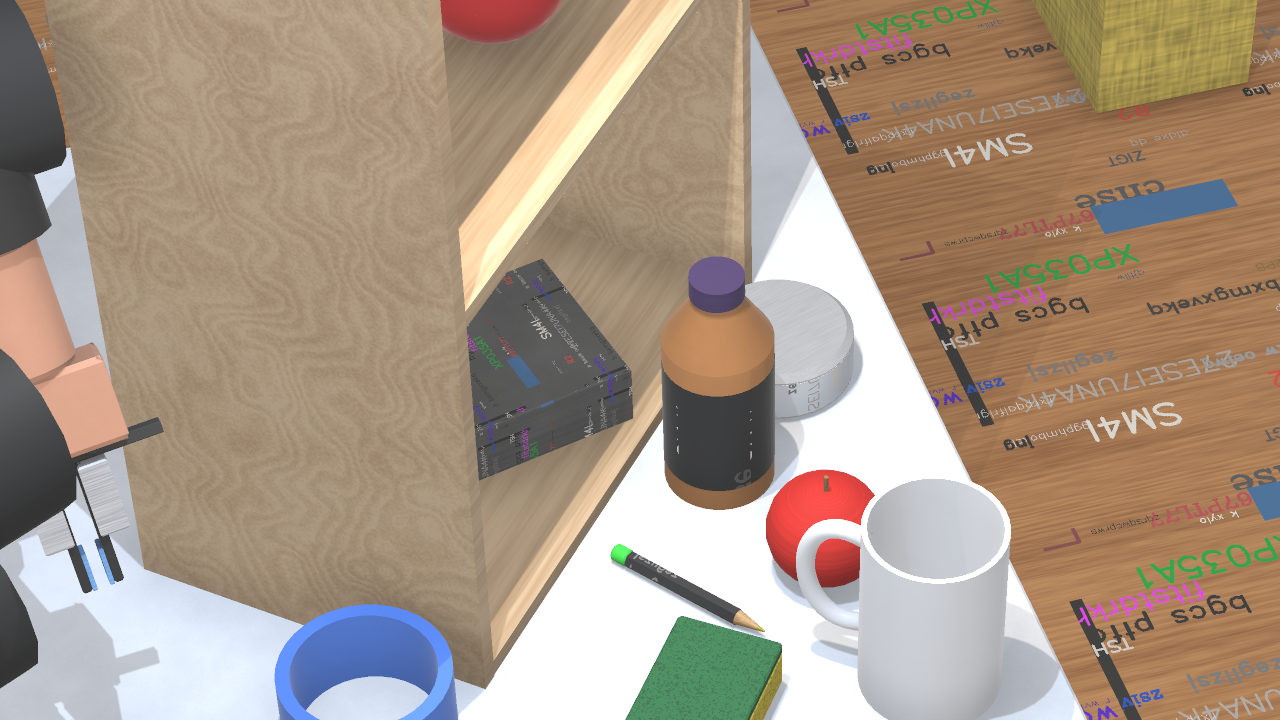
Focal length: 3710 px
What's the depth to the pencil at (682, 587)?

2.0 m.

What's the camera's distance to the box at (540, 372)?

2.0 m.

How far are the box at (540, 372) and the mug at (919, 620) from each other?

0.3 m.

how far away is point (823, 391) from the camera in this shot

2.1 m.

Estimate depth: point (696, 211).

2.1 m.

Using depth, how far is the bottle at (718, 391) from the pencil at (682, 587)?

0.1 m.

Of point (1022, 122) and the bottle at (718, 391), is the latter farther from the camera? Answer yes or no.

No.

